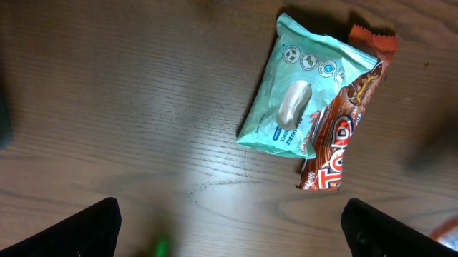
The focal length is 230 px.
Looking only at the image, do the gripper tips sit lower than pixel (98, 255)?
No.
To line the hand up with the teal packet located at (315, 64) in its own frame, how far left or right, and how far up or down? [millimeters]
Go 66mm to the right and 38mm up.
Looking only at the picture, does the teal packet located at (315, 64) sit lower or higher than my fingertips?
The teal packet located at (315, 64) is higher in the picture.
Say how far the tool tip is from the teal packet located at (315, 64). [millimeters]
My estimate: 136mm.
